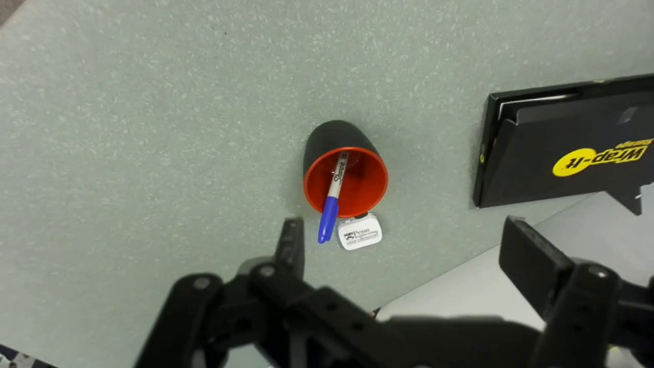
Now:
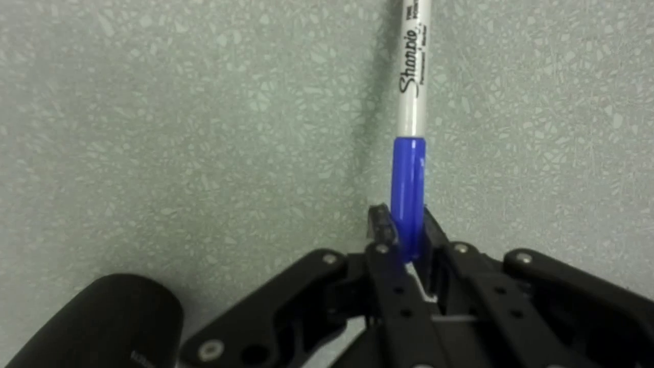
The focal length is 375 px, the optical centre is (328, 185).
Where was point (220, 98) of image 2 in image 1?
out of view
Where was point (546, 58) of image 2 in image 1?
out of view
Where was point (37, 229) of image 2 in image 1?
[289, 103]
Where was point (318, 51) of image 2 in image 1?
out of view
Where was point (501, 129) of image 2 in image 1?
out of view
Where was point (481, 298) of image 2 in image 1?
on the gripper
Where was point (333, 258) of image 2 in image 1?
on the gripper
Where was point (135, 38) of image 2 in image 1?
out of view
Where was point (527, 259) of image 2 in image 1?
on the gripper
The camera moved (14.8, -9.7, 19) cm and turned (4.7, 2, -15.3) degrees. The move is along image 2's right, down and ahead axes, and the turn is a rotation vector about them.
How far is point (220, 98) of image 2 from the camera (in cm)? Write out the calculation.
Match in image 1: out of view, so can't triangulate
Depth ≈ 19.7 cm
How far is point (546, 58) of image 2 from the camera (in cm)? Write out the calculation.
Match in image 1: out of view, so can't triangulate
Depth ≈ 18.6 cm
